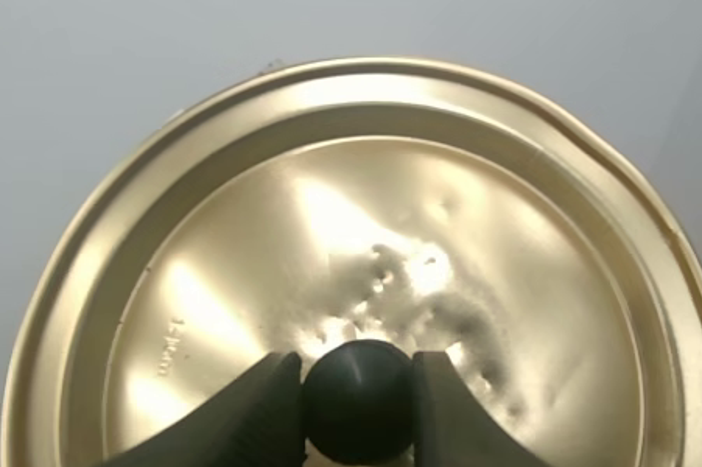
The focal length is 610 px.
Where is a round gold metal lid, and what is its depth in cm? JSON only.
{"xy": [416, 204], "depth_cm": 15.7}
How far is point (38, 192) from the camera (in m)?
0.365
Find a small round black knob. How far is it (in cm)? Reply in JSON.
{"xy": [357, 388], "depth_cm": 12.0}
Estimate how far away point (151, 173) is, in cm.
15.3
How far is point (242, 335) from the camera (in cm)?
15.1
